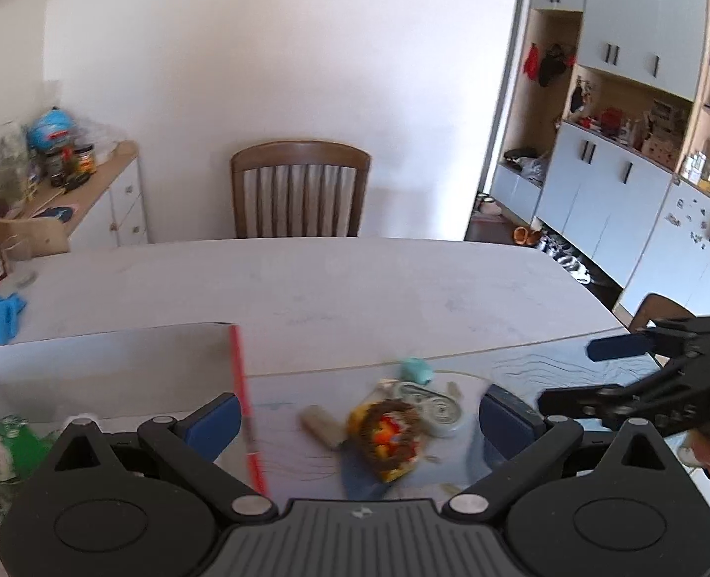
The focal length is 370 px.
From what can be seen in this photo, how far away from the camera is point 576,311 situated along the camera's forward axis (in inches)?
22.02

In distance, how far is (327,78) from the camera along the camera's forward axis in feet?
3.450

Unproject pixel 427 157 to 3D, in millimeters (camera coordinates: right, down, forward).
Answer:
(268, -492, 1311)

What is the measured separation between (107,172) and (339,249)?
738mm

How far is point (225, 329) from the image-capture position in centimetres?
28.6

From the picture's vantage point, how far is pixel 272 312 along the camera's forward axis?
18.53 inches

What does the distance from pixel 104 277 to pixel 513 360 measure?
610 millimetres

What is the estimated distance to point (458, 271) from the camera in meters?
0.607

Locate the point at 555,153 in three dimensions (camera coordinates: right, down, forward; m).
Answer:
(1.435, -0.989, 2.274)

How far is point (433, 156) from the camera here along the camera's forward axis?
1.314 metres

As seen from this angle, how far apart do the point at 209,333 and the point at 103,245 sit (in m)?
0.682

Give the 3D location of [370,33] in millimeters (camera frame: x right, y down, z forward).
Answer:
(47, -819, 988)

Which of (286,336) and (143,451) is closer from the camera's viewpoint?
(143,451)

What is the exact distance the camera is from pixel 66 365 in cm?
25.2

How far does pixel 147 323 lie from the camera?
1.387 feet

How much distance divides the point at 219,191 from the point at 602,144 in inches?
87.30

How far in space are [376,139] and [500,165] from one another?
6.904ft

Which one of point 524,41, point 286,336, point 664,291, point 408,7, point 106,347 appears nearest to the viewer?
point 106,347

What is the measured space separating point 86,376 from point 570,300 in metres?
0.711

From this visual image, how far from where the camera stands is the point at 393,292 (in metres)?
0.538

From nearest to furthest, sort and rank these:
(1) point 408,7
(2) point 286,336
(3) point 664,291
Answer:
(2) point 286,336 < (1) point 408,7 < (3) point 664,291

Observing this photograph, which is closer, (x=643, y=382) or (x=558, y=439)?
(x=558, y=439)

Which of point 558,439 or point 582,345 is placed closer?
point 558,439
